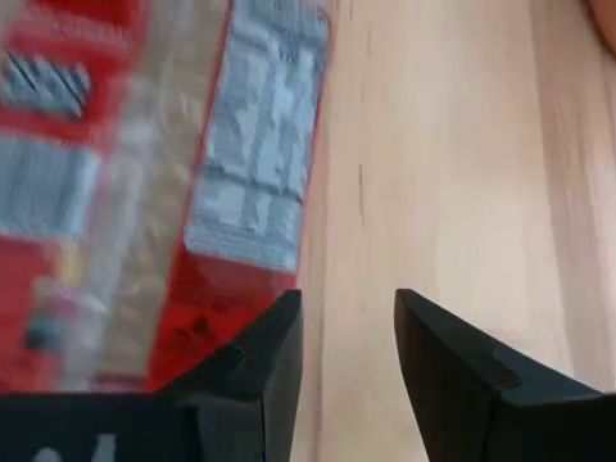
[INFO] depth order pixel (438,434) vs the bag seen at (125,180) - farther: the bag seen at (125,180)
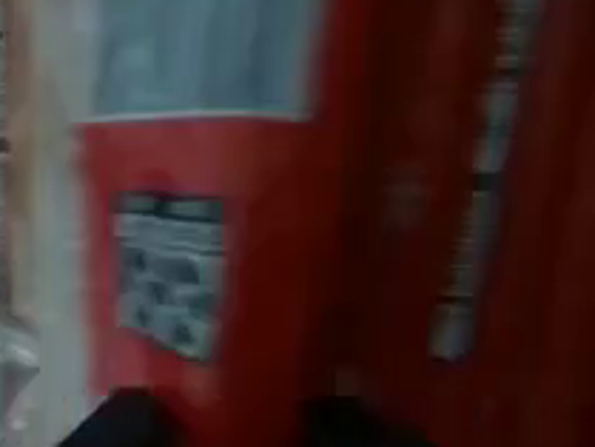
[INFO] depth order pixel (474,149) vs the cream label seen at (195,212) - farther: pixel (474,149)
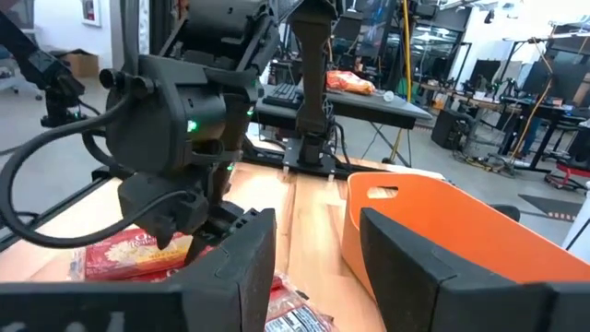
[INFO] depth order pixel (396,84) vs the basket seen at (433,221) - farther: pixel (396,84)
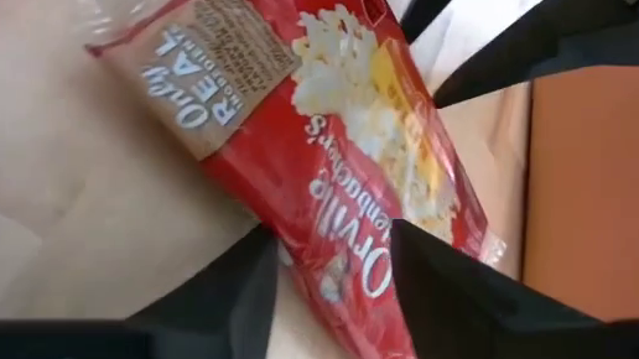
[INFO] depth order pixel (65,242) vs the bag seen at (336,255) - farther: the bag seen at (336,255)
